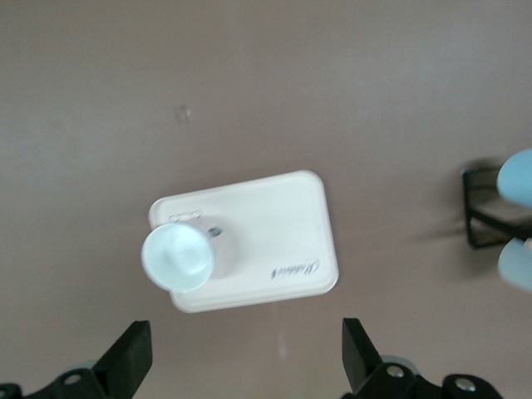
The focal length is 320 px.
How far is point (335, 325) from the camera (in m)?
0.591
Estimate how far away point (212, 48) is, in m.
0.509
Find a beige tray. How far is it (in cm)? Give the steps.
Position in the image: (283, 224)
Edges: (233, 185), (255, 303)
Span in pixels = √((255 - 233)² + (303 - 185)²) = 120 px
Actual span ≈ 22.2 cm
Distance from the camera = focal length × actual span / span in pixels = 320 × 22.2 / 120 = 59.2 cm
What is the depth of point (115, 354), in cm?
11.8
